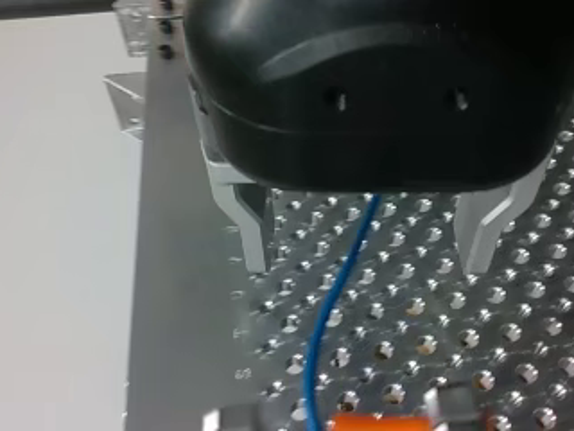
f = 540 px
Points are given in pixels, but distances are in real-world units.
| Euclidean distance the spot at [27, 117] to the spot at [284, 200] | 197 millimeters |
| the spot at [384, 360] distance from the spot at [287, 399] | 47 millimeters |
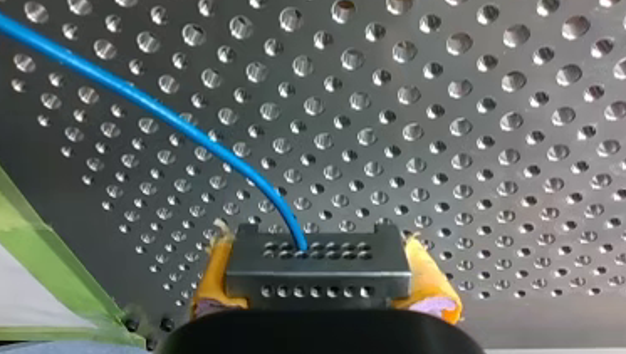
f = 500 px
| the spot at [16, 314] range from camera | 399 millimeters |
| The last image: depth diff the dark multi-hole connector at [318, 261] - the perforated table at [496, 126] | -100 millimeters |
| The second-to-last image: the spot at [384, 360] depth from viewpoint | 240 millimeters |
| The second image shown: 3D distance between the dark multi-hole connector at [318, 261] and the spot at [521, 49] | 126 millimeters |
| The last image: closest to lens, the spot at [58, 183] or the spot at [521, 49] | the spot at [521, 49] |
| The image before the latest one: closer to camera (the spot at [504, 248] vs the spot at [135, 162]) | the spot at [504, 248] |
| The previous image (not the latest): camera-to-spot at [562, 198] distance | 293 millimeters |
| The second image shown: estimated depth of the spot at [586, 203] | 243 millimeters |
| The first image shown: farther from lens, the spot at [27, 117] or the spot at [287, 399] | the spot at [27, 117] |
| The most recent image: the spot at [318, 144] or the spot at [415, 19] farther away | the spot at [318, 144] |
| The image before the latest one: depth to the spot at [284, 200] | 300 millimeters |
